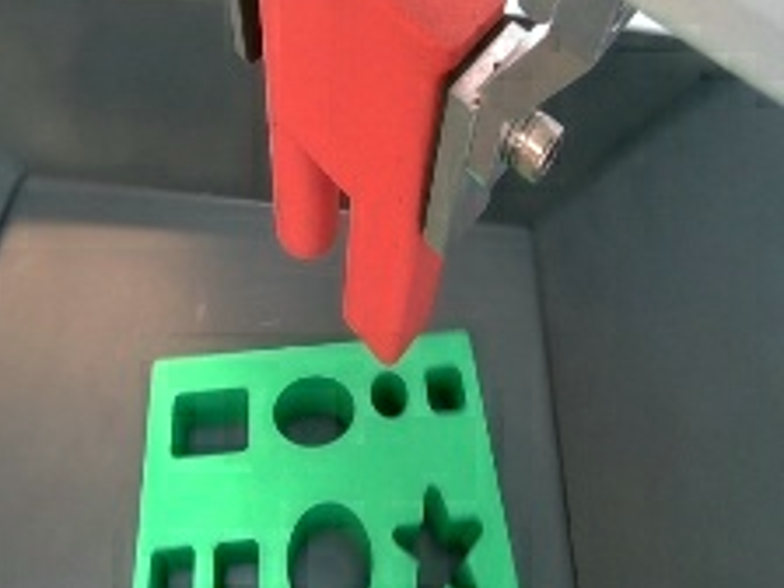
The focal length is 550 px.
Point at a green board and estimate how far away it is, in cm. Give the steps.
Location: (323, 505)
Edge pixels: (141, 500), (498, 500)
Size in pixels = 498 - 141 = 357 px
Physical size: about 22.8 cm
Distance = focal length * physical size / size in pixels = 550 * 22.8 / 357 = 35.1 cm
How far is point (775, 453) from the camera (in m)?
0.307
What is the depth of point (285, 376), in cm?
38.6
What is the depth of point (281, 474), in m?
0.355
